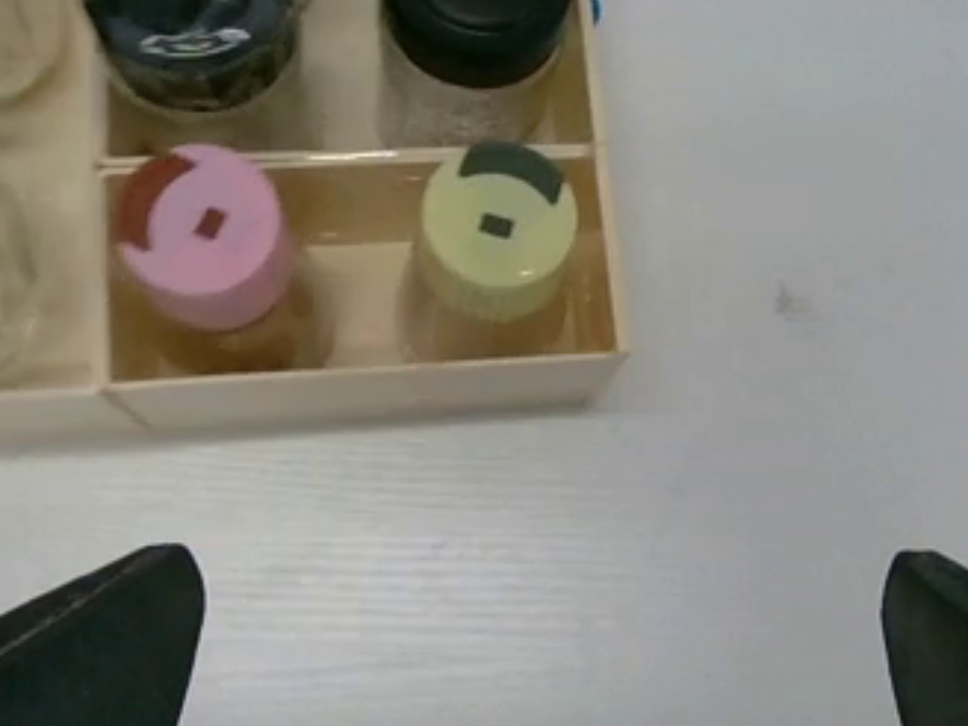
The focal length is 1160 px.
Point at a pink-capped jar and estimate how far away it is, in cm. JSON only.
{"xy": [213, 258], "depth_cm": 33.3}
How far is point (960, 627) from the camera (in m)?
0.117
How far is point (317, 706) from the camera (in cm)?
41.4
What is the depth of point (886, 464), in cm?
46.4
